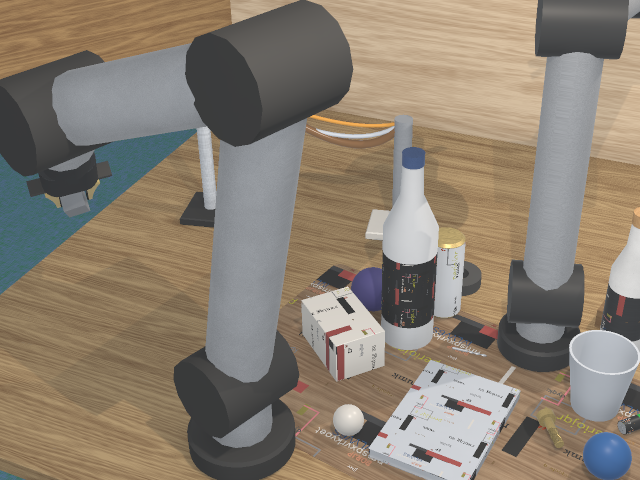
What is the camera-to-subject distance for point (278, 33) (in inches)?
31.93

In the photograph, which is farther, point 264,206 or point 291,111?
point 264,206

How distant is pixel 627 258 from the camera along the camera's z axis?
1.243 m

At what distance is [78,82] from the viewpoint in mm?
935

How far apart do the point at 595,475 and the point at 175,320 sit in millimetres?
644

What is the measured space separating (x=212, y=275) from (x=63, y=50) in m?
2.898

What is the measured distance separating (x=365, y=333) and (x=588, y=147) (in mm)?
383

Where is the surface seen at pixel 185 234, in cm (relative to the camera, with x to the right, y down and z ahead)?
(-23.2, -0.9, 162.2)

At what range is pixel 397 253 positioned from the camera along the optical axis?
1.267 metres

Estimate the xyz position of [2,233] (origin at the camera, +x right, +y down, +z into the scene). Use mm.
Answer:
(-1033, -21, 3057)

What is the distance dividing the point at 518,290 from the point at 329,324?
0.261m

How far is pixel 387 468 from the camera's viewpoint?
1166 millimetres

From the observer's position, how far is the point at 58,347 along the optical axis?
1.375 m

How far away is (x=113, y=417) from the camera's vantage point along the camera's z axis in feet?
4.106

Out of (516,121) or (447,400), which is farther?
(516,121)

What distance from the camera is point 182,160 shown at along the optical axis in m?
1.845

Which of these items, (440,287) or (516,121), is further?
(516,121)

